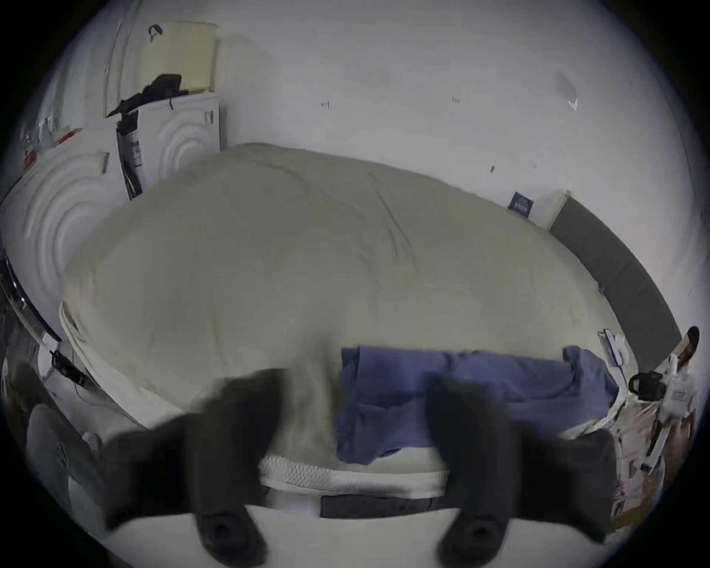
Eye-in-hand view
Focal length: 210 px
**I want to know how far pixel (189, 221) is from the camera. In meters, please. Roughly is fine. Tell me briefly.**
That's 0.35 m.

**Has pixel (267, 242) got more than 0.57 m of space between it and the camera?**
no

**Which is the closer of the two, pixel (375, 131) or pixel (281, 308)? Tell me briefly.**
Pixel (281, 308), I think.

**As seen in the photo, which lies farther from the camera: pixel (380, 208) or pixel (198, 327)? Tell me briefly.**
It would be pixel (380, 208).

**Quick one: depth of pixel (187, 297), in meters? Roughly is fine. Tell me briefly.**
Close to 0.24 m.

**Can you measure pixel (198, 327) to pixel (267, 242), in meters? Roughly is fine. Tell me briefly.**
It's about 0.19 m.

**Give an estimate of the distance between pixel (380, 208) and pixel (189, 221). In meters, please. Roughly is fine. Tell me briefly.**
Approximately 0.46 m.

